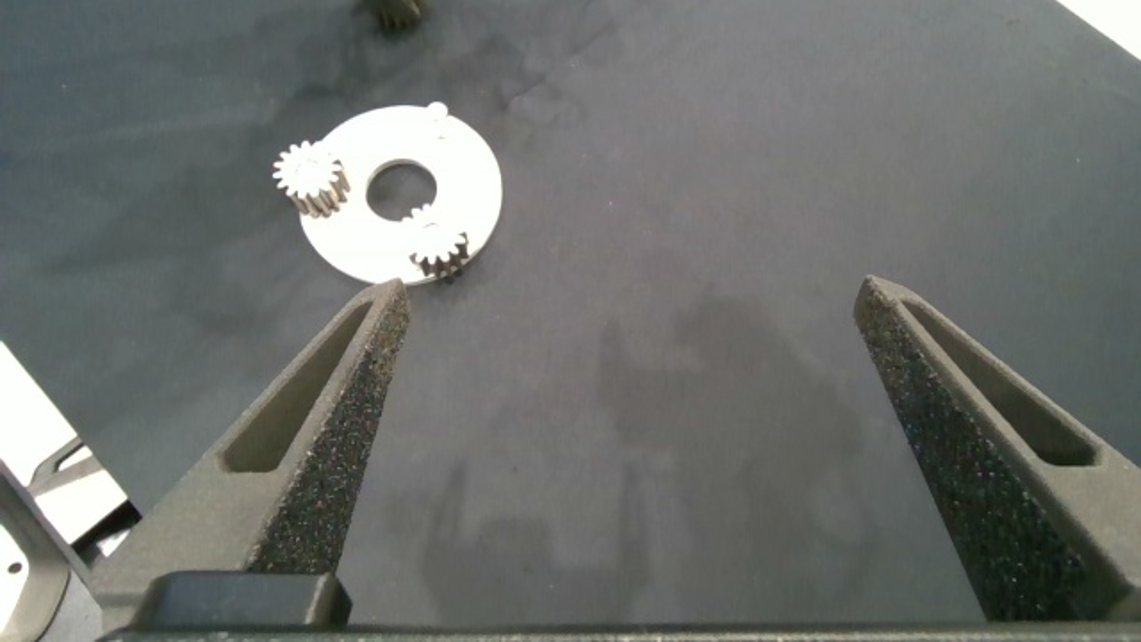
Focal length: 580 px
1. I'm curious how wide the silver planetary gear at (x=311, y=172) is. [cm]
4.8 cm.
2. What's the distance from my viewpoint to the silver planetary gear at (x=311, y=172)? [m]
0.382 m.
